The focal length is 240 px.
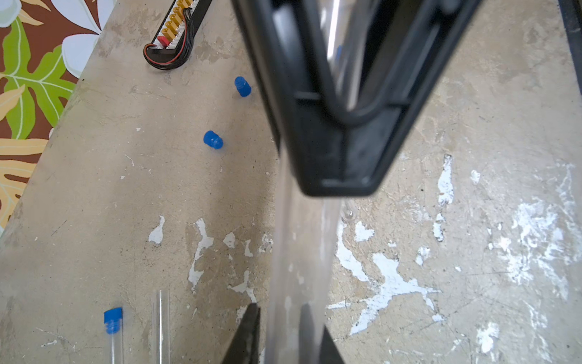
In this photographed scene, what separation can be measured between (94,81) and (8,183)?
0.216 metres

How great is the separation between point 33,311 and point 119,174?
18.9 centimetres

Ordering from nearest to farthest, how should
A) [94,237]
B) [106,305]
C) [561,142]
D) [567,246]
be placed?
1. [567,246]
2. [561,142]
3. [106,305]
4. [94,237]

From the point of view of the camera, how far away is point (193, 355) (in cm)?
21.6

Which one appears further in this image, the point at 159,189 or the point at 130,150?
the point at 130,150

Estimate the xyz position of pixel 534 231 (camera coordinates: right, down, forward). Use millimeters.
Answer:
(170, 33, 177)

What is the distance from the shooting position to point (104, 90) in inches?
16.32

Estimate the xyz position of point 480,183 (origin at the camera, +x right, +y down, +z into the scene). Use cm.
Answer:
(14.8, 0.1, 19.6)

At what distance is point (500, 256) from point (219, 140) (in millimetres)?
272

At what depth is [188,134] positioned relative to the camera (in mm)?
312

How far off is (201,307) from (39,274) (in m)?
0.268

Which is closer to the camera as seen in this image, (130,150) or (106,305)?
(106,305)

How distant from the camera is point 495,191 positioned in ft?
0.629

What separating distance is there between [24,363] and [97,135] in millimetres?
290

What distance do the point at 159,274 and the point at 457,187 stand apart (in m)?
0.293

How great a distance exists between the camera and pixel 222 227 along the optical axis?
25.1cm

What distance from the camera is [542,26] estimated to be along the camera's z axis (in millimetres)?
223

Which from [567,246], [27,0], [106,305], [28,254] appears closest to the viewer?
[567,246]

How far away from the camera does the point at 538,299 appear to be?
165 mm

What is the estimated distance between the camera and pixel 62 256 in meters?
0.310

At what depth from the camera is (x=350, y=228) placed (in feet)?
0.701

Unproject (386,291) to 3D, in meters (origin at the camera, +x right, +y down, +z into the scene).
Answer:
(0.073, 0.079, 0.191)

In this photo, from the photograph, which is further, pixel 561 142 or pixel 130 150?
pixel 130 150
